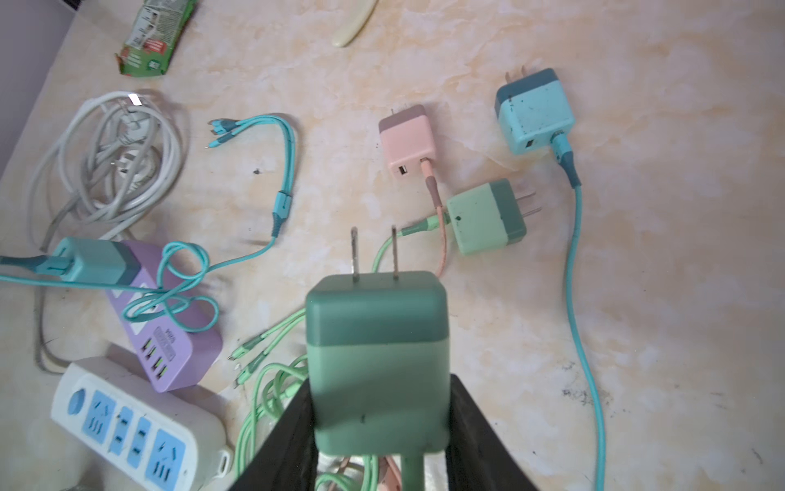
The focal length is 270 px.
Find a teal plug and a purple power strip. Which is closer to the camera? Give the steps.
Teal plug: pixel (377, 331), depth ≈ 7.5 cm
Purple power strip: pixel (176, 353), depth ≈ 23.5 cm
Comparison: 7.5 < 23.5
Closer: teal plug
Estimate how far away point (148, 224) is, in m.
0.328
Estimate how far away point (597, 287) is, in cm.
18.3
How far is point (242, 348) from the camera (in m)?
0.248
